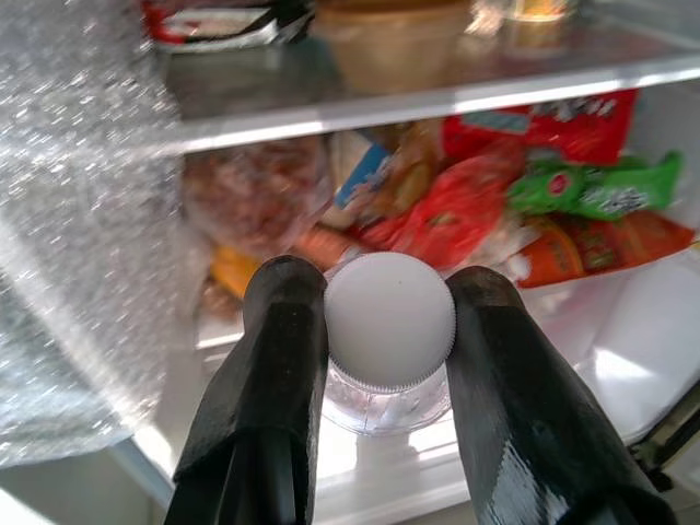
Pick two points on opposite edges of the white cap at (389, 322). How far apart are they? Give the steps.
Real size ≈ 2.8 cm
Opposite edges: (389, 253), (389, 389)
Size in pixels = 389 - 253 = 136 px
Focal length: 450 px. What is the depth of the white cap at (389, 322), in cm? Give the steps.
Distance = focal length · real size / size in pixels = 450 · 2.8 / 136 = 9.3 cm
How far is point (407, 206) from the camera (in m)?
0.493
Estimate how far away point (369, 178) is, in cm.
47.7
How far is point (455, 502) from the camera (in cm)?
69.0
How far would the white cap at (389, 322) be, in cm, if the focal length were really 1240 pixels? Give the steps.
Distance = focal length · real size / size in pixels = 1240 · 2.8 / 136 = 25.5 cm
